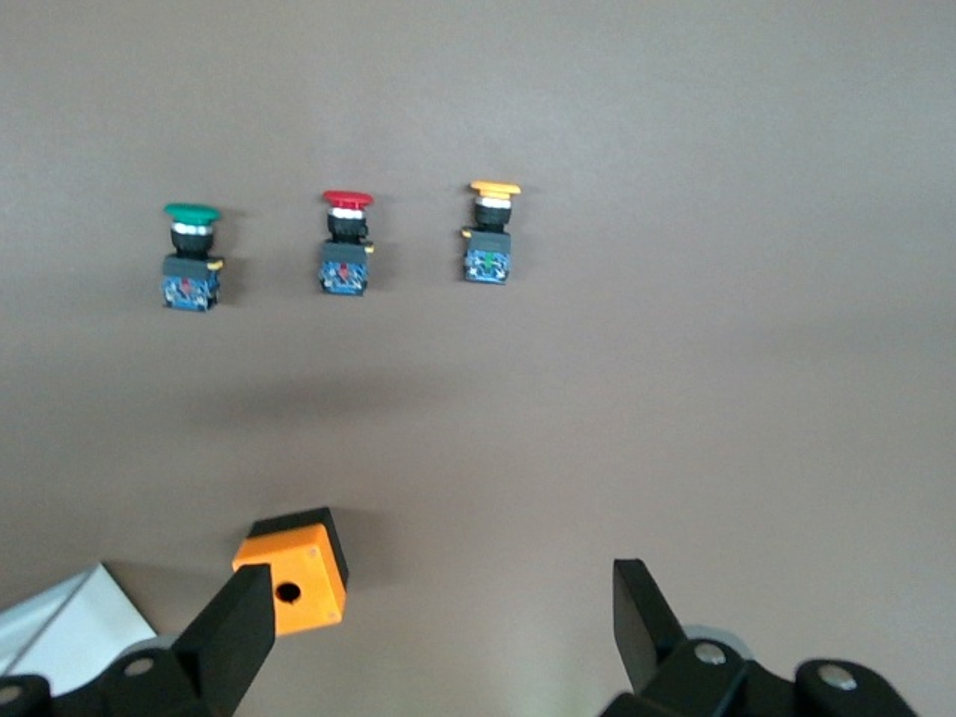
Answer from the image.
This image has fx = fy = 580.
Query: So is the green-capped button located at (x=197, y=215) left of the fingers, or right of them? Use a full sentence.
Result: Relative to my fingers, the green-capped button located at (x=197, y=215) is on my left.
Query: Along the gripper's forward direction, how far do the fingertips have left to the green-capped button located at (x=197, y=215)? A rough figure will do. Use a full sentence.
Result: The approach depth from the fingertips to the green-capped button located at (x=197, y=215) is about 28 cm.
